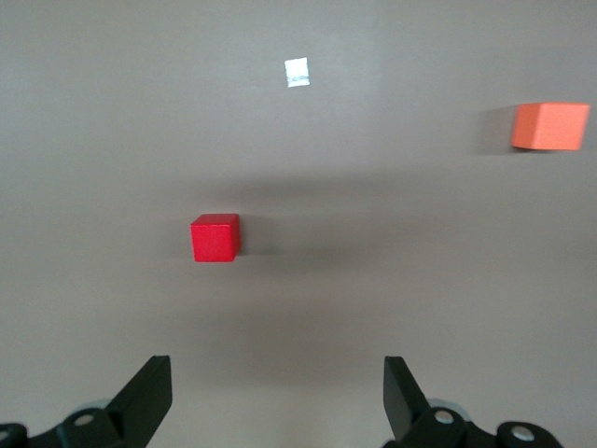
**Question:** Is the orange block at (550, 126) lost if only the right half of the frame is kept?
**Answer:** No

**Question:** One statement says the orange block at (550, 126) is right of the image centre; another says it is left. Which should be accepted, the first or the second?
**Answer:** The first

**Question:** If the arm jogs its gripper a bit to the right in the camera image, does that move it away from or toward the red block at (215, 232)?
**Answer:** Away from

